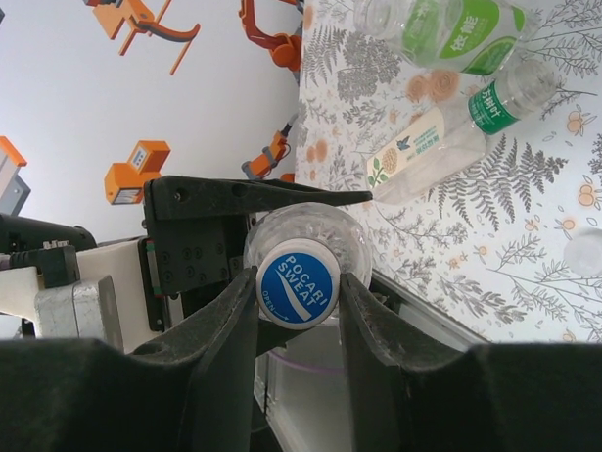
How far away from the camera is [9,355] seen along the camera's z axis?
1.34 inches

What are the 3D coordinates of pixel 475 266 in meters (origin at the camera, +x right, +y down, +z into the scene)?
(0.183, 0.042, 0.400)

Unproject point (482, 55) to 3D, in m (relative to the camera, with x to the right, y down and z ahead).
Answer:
(0.150, -0.142, 0.316)

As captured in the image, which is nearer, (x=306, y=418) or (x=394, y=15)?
(x=394, y=15)

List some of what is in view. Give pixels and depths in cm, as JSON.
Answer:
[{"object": "green label", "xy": [472, 31], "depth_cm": 29.5}, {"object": "beige-and-green label", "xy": [409, 149], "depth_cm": 39.0}, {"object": "loose white cap", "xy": [590, 252], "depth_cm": 30.0}, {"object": "blue cap", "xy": [299, 282], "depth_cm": 13.2}]

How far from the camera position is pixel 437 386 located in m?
0.047

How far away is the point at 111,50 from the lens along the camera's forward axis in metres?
0.639

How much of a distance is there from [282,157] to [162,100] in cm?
26.2

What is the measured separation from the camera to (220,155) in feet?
2.529

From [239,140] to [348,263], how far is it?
2.150ft

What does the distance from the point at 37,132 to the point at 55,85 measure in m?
0.081

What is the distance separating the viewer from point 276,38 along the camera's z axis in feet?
2.486

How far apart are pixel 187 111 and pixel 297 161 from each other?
226 millimetres

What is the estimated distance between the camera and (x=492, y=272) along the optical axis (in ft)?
1.254

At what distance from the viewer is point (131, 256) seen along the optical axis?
198mm

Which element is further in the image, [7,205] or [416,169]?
[7,205]

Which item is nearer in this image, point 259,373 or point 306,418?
point 306,418

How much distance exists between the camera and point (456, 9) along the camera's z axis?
11.07 inches
